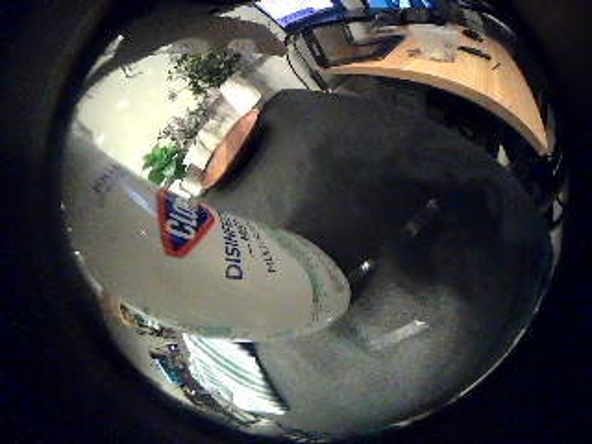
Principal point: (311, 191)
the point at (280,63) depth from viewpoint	458 mm
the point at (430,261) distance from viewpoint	76 mm
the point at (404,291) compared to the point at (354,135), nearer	The point at (404,291)
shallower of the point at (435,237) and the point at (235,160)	The point at (435,237)
